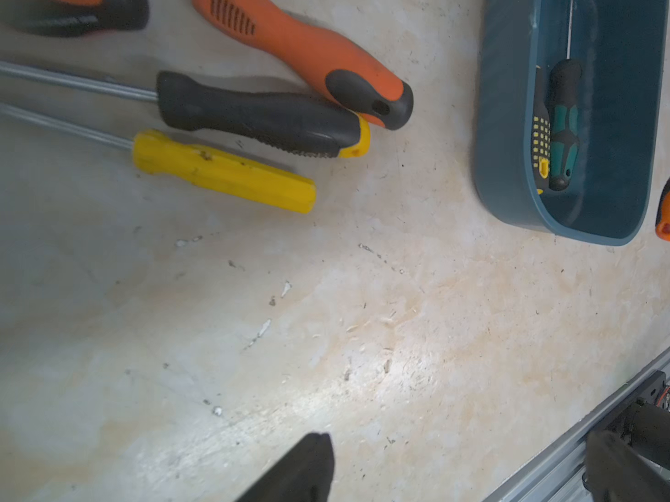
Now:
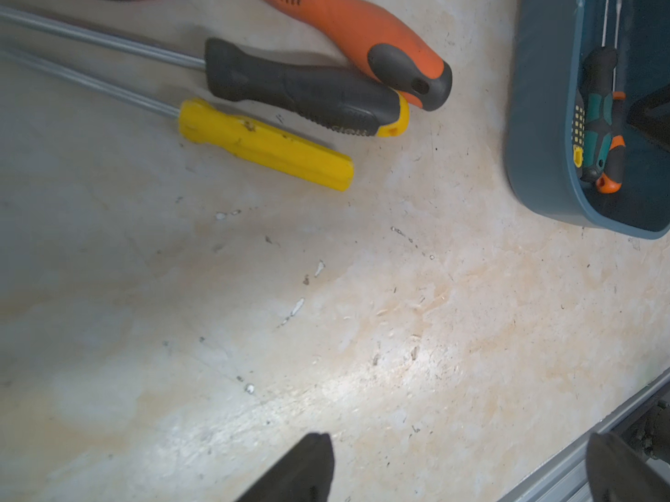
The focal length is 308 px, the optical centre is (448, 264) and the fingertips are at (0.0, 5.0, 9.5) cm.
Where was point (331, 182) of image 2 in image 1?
[293, 205]
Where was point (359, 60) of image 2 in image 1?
[318, 85]
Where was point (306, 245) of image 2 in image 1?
[271, 267]
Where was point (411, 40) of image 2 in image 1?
[369, 64]
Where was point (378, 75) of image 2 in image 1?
[337, 99]
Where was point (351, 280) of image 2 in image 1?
[319, 298]
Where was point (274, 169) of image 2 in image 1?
[234, 195]
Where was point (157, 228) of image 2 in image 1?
[115, 258]
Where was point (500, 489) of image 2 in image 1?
[480, 494]
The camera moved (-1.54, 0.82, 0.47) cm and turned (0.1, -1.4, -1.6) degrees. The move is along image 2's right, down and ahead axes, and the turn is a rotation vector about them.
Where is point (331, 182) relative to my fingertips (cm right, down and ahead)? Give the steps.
In image 1: (293, 205)
Lens distortion: small
Without the rotation = (293, 205) rotated by (-0.1, 1.4, 1.6) degrees = (304, 202)
Disparity in x = 304 - 331 = -27 px
Pixels from centre = 304 - 448 = -144 px
Depth = (focal length * move right - pixels from centre * move ahead) / disparity = (308 * (-1.54) - (-144) * 0.47) / (-27) = (-474.32 - (-67.68)) / (-27) = -406.64 / (-27) = 15.1 cm
Right of the camera ≈ -5.7 cm
Down from the camera ≈ -3.8 cm
From the fingertips = (right, down, depth) - fingertips = (-5.7, -3.8, 15.1) - (0.0, 5.0, 9.5) = (-5.7, -8.8, 5.6) cm
Is that point where the fingertips would close? no
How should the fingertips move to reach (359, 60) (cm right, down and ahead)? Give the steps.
In image 1: (318, 85)
Lens distortion: small
Without the rotation = (318, 85) rotated by (-0.1, 1.4, 1.6) degrees = (332, 84)
Disparity in x = 332 - 359 = -27 px
Pixels from centre = 332 - 448 = -116 px
Depth = (focal length * move right - pixels from centre * move ahead) / disparity = (308 * (-1.54) - (-116) * 0.47) / (-27) = (-474.32 - (-54.52)) / (-27) = -419.8 / (-27) = 15.5 cm
Right of the camera ≈ -4.5 cm
Down from the camera ≈ -9.6 cm
From the fingertips = (right, down, depth) - fingertips = (-4.5, -9.6, 15.5) - (0.0, 5.0, 9.5) = (-4.5, -14.6, 6.0) cm
Is that point where the fingertips would close? no
